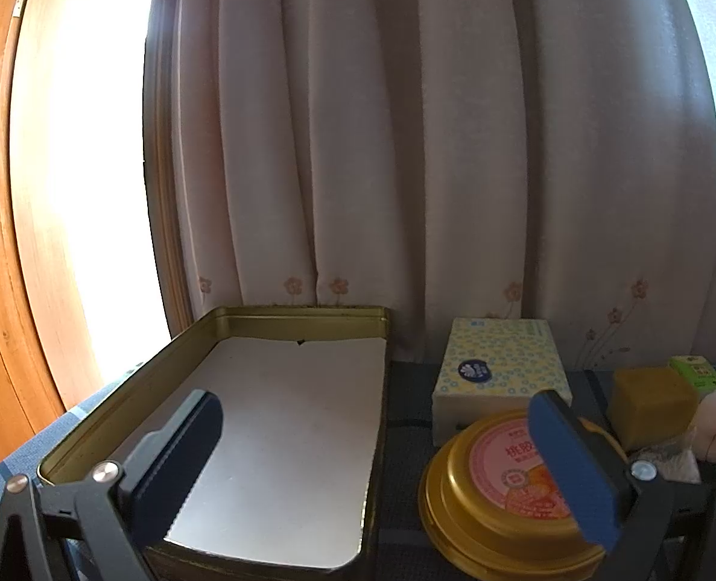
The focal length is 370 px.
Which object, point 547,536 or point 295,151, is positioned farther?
point 295,151

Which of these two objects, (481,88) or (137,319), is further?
(137,319)

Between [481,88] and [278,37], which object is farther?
[278,37]

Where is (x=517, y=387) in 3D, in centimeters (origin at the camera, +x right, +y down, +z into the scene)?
(9.9, 6.1, 21.1)

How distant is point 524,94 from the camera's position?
23.8 centimetres

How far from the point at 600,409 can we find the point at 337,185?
11.49 inches

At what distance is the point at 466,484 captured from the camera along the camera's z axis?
0.473 ft

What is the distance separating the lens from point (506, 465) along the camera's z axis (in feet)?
0.496

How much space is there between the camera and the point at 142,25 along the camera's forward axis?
1.248ft

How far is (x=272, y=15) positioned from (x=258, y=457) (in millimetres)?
369

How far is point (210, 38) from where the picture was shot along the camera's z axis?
26.9 centimetres

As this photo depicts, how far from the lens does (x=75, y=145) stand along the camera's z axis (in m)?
0.723

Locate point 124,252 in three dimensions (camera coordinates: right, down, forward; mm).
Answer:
(-546, -88, 737)

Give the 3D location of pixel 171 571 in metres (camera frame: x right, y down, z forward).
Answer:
(-0.092, 0.136, 0.124)

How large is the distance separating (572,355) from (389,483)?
8.90 inches

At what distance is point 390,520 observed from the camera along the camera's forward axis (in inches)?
7.02

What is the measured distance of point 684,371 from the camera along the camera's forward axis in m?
0.228

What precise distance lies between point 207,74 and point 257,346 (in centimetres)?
27.7

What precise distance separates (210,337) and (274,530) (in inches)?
9.50

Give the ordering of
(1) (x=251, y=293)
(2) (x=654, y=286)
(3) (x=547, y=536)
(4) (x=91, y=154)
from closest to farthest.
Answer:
(3) (x=547, y=536) < (2) (x=654, y=286) < (1) (x=251, y=293) < (4) (x=91, y=154)

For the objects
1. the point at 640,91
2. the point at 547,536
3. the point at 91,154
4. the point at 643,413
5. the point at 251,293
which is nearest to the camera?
the point at 547,536

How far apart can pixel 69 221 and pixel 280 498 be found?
44.79 inches

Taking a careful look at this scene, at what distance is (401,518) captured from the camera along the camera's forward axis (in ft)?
0.589
